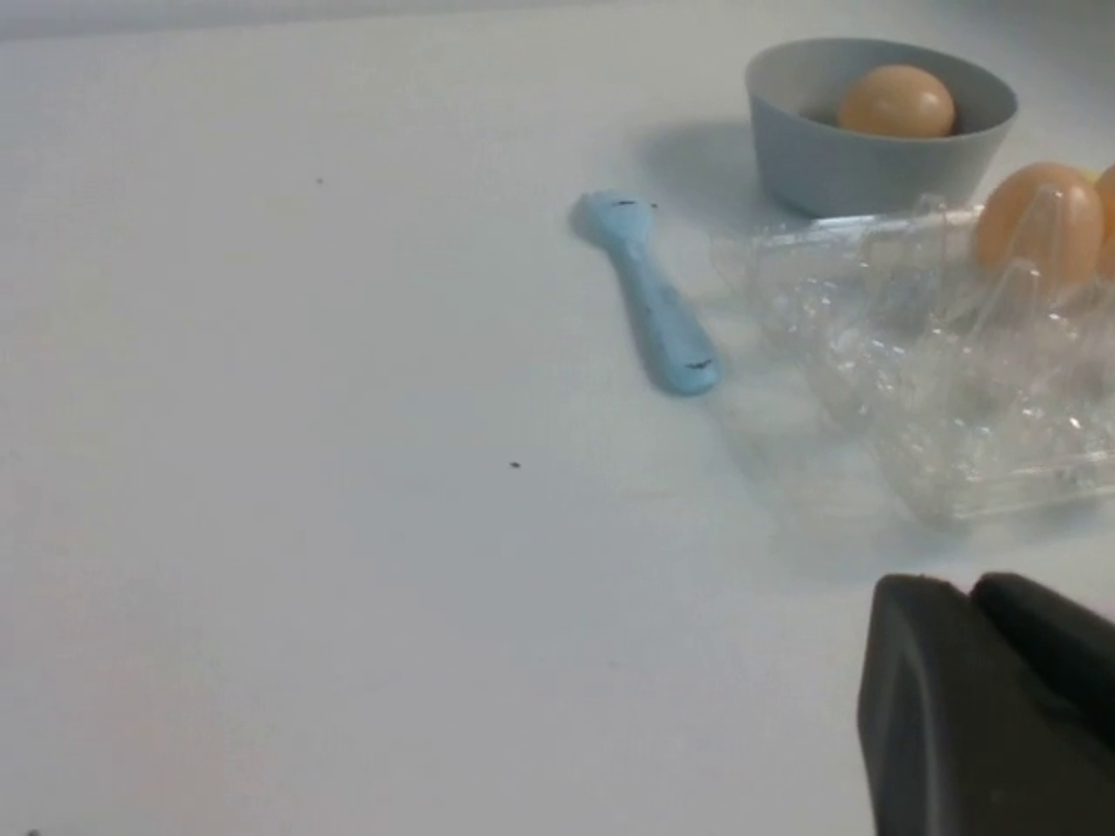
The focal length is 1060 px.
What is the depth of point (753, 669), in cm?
29.4
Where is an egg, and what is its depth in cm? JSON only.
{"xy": [896, 100], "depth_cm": 48.3}
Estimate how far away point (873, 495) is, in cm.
34.9
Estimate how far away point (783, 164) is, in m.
0.489
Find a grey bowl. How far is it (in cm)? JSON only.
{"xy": [823, 169], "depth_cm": 47.3}
